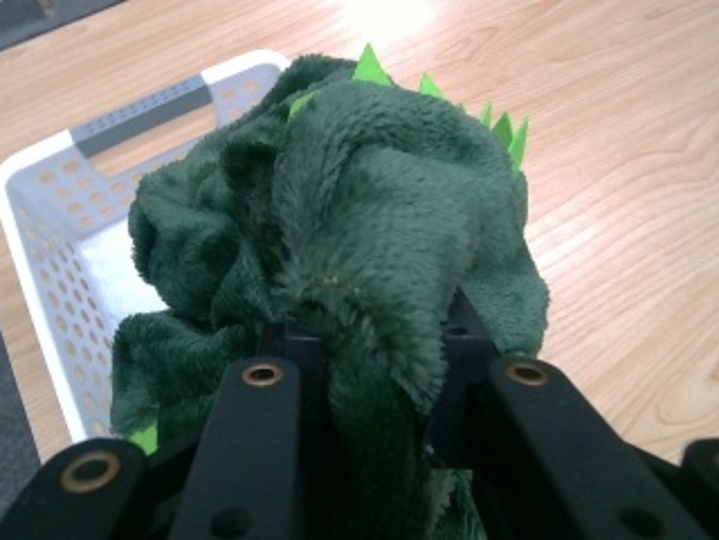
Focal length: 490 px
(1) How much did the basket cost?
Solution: The photo can't show that.
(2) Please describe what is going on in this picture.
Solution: A black two-fingered gripper is holding a bunched-up piece of fuzzy dark green fabric with bright green spikes. Behind it, a light-coloured basket with holes in its sides sits on a surface with a wood-grain look.
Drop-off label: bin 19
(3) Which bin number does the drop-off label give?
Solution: The drop-off label gives bin 19.
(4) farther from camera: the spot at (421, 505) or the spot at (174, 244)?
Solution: spot at (174, 244)
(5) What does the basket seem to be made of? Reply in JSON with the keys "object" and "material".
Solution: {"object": "basket", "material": "plastic"}
